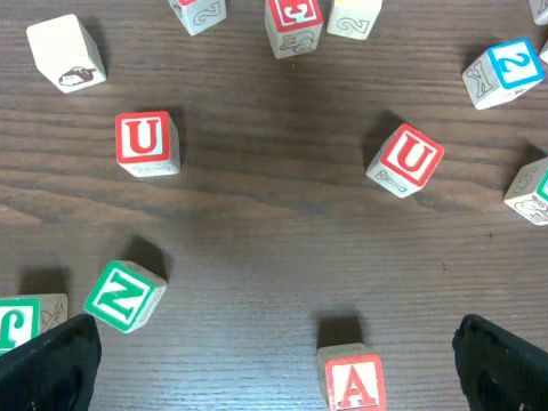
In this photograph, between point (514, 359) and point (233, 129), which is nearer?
point (514, 359)

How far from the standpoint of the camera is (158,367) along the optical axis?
8.64 inches

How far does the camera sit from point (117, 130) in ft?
0.69

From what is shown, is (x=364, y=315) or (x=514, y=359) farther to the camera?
(x=364, y=315)

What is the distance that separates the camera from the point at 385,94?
25.4 cm

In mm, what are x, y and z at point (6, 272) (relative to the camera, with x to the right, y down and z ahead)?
(-164, 41, 224)

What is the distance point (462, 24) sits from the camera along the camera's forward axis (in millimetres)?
266

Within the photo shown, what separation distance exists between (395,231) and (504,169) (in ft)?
0.29

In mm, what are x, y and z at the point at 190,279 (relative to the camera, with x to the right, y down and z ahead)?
(-52, 45, 229)

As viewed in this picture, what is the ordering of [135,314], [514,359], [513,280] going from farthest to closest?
[513,280] → [135,314] → [514,359]

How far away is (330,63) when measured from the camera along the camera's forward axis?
0.26 meters

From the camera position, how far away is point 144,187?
0.24 meters

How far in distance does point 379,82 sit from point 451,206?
96 mm

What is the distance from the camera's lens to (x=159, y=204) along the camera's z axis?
235 mm

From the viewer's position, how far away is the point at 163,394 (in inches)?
8.54

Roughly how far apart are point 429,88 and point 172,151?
0.18 metres

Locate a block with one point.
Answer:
(353, 380)

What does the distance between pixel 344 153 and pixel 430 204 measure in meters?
0.07
